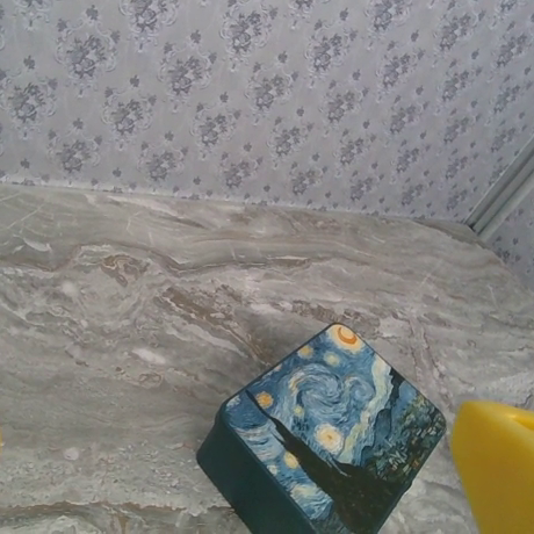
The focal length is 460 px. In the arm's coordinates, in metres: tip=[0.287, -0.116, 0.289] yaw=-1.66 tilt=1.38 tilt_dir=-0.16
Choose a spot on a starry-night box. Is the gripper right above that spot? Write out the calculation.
Starry-night box: at (339, 430)
Where the gripper would land: below the picture
Gap right in the picture ≈ 0.166 m
Gap up in the picture ≈ 0.141 m
Picture right, in the arm's axes = (cos(yaw), sin(yaw)) = (cos(-1.66), sin(-1.66)) = (-0.089, -0.996)
Picture up, in the arm's axes = (-sin(yaw), cos(yaw)) = (0.996, -0.089)
Move = gap right · picture right + gap up · picture up = 0.166 · (-0.089, -0.996) + 0.141 · (0.996, -0.089) = (0.126, -0.178) m
Target = tip + move = (0.287, -0.116) + (0.126, -0.178) = (0.413, -0.294) m
Distance to move = √(0.126² + (-0.178)²) = 0.218 m
Lined up (within 0.02 m)? 0.218 ≥ 0.02, so no
